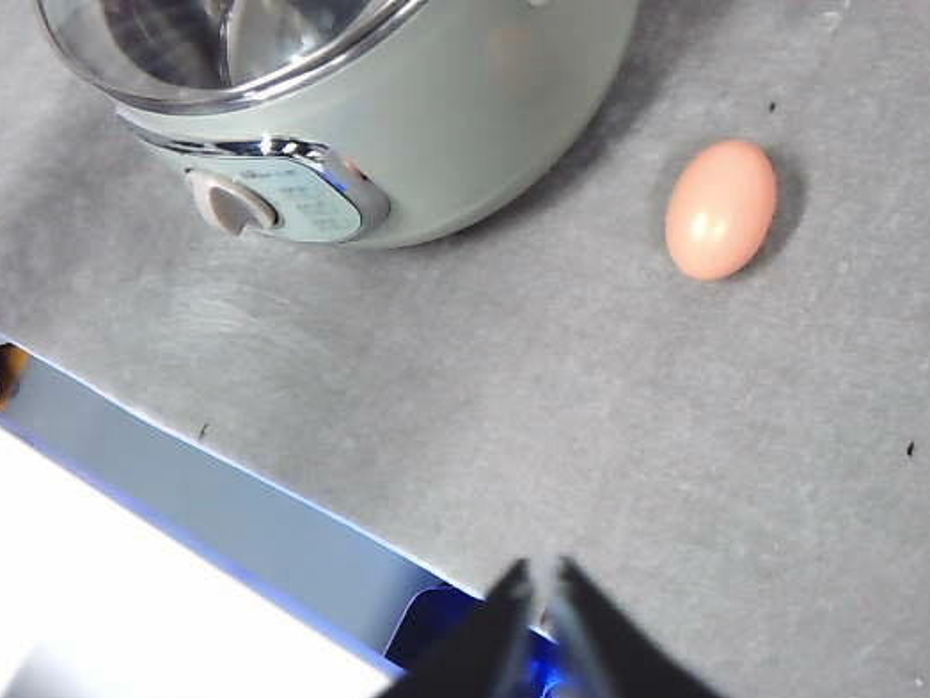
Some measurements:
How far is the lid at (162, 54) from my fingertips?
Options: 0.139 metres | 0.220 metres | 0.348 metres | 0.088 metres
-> 0.348 metres
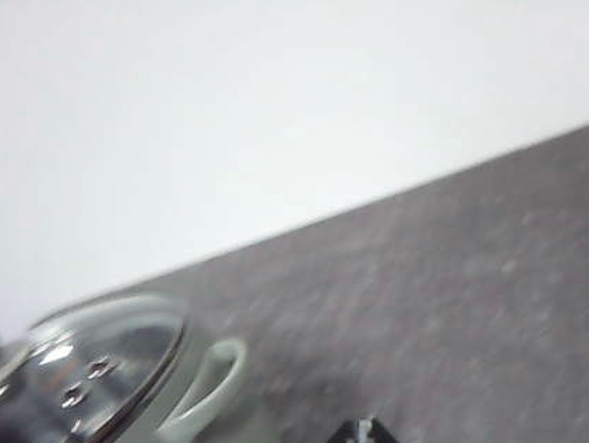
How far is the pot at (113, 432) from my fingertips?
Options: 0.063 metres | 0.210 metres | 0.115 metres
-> 0.210 metres
